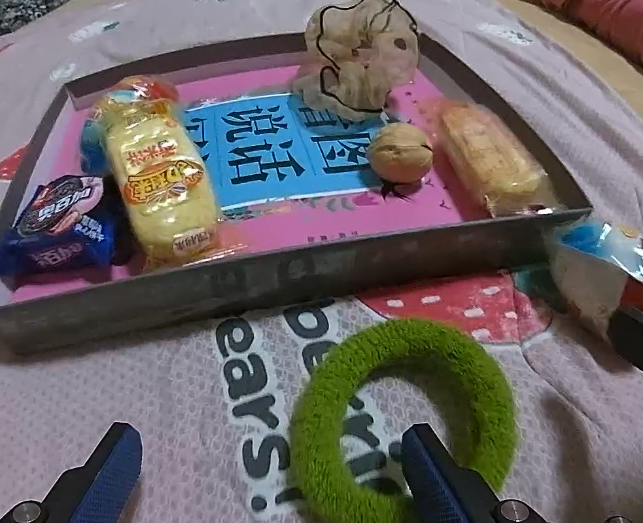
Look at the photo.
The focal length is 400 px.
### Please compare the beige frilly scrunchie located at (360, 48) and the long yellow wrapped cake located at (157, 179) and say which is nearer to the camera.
The long yellow wrapped cake

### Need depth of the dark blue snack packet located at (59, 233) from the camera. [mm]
160 mm

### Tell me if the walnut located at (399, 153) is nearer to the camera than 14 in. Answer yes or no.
Yes

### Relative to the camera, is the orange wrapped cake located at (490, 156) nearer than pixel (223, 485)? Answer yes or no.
No

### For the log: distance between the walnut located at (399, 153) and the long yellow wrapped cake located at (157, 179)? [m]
0.118 m

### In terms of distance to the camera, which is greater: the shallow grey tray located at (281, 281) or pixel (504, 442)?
The shallow grey tray located at (281, 281)

